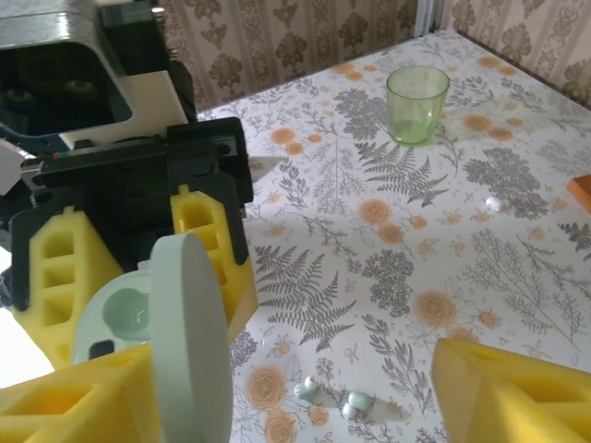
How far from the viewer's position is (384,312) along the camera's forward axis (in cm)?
39.1

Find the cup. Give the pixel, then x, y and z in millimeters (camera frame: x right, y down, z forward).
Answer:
[417, 103], at (156, -153, 468)

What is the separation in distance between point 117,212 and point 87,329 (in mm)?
64

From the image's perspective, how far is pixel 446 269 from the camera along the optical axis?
1.353 feet

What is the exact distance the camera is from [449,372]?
0.085 m

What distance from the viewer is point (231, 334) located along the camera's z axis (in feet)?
0.422

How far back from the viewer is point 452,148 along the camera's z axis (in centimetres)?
53.1

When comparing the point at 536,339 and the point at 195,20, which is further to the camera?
the point at 195,20

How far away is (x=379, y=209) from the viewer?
0.478m

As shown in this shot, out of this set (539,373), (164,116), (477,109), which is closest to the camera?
(539,373)

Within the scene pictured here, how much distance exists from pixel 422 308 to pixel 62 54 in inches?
14.91

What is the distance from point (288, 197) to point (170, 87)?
1.211 ft

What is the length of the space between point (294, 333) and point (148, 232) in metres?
0.252

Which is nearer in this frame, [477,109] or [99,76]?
[99,76]

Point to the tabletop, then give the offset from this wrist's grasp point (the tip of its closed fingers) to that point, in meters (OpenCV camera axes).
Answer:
(517, 231), offset (0.263, -0.024, 0.337)

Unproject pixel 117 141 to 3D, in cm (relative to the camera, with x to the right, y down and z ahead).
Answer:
(-8.0, -3.5, 15.8)

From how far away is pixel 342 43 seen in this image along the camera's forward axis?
0.774 metres

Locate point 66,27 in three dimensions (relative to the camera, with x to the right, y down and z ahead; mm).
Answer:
(-62, -51, 94)

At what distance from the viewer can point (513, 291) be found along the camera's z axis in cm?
38.6
